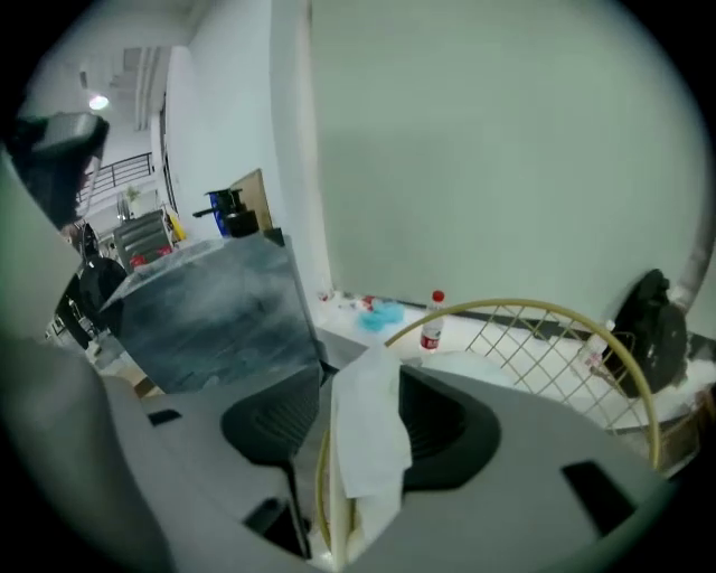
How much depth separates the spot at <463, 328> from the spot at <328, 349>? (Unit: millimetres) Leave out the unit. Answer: 175
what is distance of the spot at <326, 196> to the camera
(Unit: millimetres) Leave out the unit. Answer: 570
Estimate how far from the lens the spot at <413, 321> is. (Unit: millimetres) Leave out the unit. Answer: 648
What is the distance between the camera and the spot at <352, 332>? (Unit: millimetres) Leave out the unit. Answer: 641
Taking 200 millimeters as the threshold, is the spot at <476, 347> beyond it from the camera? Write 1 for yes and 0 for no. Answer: 1
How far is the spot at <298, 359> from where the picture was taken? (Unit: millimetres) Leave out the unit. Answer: 630
